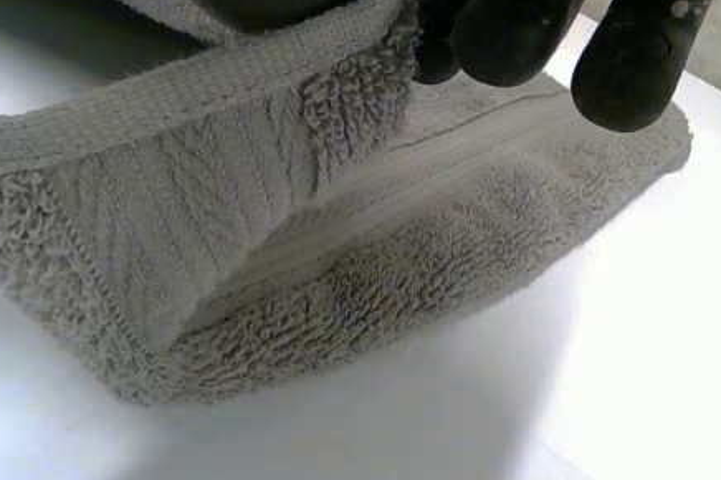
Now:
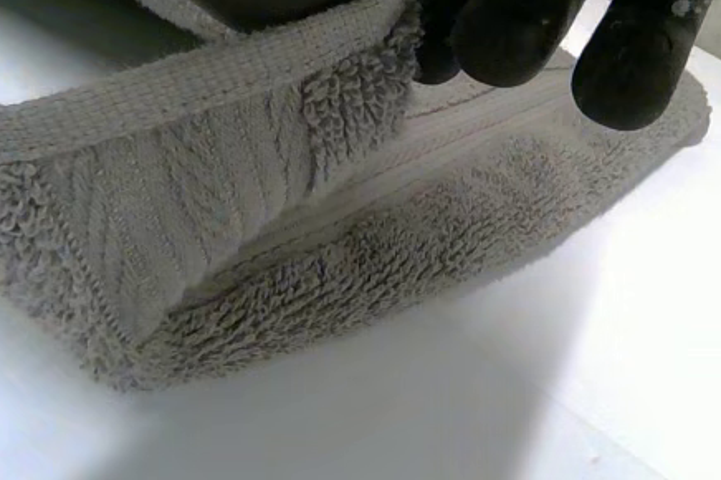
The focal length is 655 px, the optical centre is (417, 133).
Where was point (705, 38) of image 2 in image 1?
[691, 61]
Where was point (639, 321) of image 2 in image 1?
[615, 354]
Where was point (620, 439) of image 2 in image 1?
[594, 473]
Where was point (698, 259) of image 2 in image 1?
[676, 289]
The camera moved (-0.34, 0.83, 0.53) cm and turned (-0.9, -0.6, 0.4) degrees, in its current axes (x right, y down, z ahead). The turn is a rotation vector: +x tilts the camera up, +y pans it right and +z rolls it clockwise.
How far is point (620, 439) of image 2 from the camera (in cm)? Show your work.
Match in image 1: (594, 473)
Lens distortion: small
Corrected for the turn = (594, 473) rotated by (0.9, 0.6, -0.4) degrees = (602, 460)
Shift in y = 460 - 439 = 21 px
Pixels from centre = 460 - 133 = 327 px
Depth = (focal length × move down - pixels from centre × move ahead) / shift = (655 × 0.83 - 327 × 0.53) / 21 = (543.65 - 173.31) / 21 = 370.34 / 21 = 17.6 cm
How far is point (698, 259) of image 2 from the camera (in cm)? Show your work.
Match in image 1: (676, 289)
Lens distortion: small
Corrected for the turn = (676, 289) rotated by (0.9, 0.6, -0.4) degrees = (684, 277)
Shift in y = 277 - 259 = 18 px
Pixels from centre = 277 - 133 = 144 px
Depth = (focal length × move down - pixels from centre × move ahead) / shift = (655 × 0.83 - 144 × 0.53) / 18 = (543.65 - 76.32) / 18 = 467.33 / 18 = 26.0 cm
